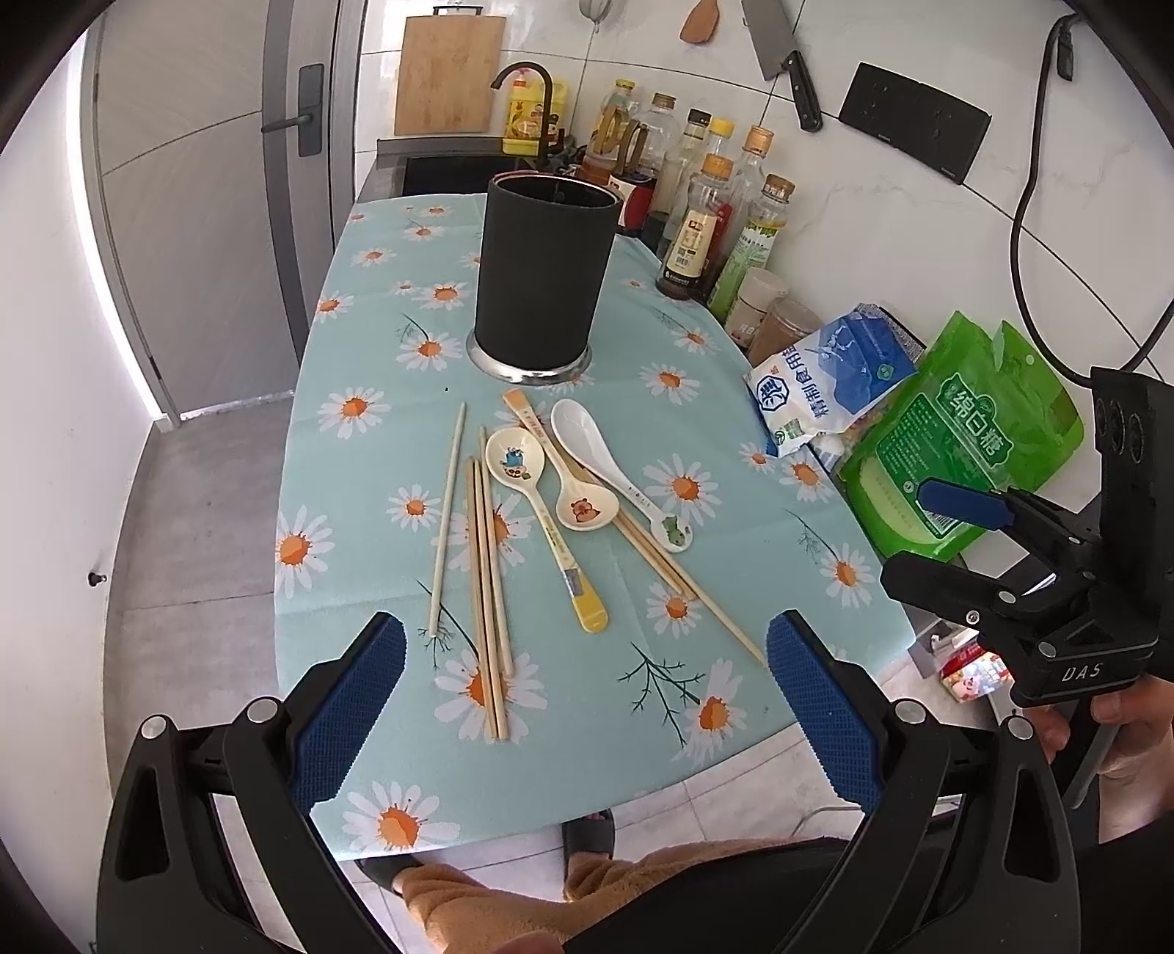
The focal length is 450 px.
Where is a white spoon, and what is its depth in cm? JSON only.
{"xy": [577, 428], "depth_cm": 34.0}
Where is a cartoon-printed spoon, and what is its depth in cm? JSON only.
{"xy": [515, 459], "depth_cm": 32.6}
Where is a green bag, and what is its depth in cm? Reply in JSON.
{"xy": [955, 435], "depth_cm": 28.1}
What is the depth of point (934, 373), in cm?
29.3
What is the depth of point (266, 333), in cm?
116.8
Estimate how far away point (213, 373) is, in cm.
116.9
